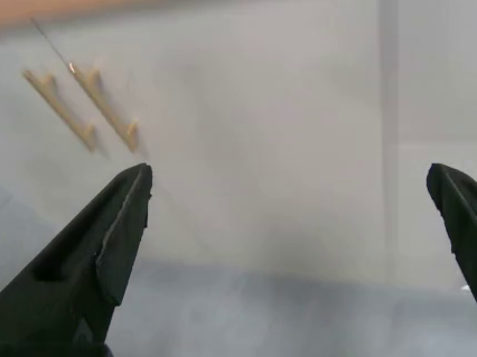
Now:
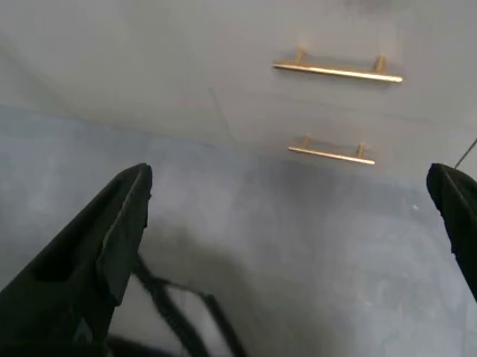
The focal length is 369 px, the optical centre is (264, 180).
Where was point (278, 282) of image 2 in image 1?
out of view
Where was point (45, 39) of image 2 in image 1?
[241, 205]
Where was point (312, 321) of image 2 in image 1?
out of view
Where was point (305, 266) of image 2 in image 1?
out of view
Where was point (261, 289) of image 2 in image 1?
out of view
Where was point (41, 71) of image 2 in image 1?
[217, 229]
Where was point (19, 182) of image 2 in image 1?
[159, 336]
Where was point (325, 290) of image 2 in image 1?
out of view
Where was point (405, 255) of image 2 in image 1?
out of view
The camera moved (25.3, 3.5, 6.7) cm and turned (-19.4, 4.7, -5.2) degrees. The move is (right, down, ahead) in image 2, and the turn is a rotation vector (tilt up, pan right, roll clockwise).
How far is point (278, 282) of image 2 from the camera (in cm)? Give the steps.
Same point in image 1: out of view, so can't triangulate
Depth ≈ 73.1 cm
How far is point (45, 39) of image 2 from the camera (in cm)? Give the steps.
Same point in image 1: (241, 205)
Lens distortion: small
Corrected for the turn = (241, 205) rotated by (19.4, -4.7, 5.2) degrees = (212, 73)
Disparity in x = 212 - 45 = 167 px
Pixels from centre = 212 - 264 = -52 px
Depth = (focal length × move right - pixels from centre × move ahead) / disparity = (369 × 25.3 - (-52) × 6.7) / 167 = (9335.7 - (-348.4)) / 167 = 9684.1 / 167 = 58.0 cm
